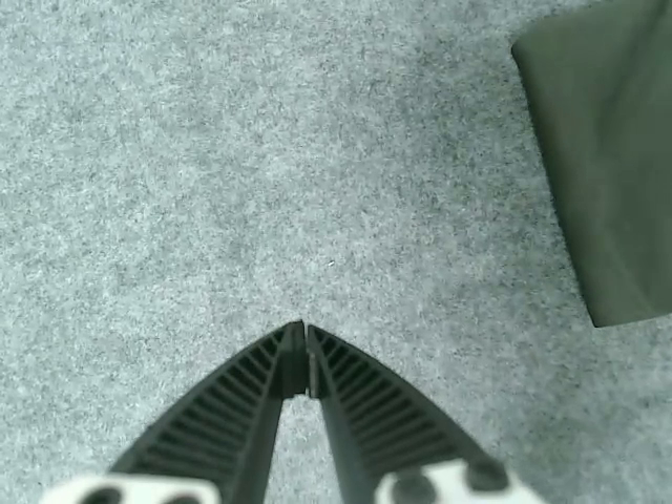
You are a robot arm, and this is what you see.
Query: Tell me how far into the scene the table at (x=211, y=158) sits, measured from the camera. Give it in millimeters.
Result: 272
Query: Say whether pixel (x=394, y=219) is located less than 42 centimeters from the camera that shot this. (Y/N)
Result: Y
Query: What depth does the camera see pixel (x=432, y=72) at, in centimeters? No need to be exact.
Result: 26
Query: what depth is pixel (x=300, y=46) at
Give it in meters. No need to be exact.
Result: 0.27
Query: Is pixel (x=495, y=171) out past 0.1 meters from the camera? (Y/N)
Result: Y
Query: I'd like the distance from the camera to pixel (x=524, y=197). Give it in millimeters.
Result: 256
